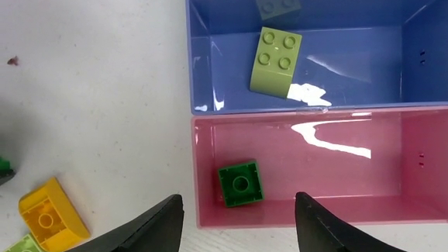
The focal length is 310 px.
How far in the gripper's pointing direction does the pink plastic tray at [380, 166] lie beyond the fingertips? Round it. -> 8 centimetres.
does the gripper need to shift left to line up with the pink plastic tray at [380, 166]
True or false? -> False.
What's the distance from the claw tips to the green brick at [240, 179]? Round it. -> 10 centimetres.
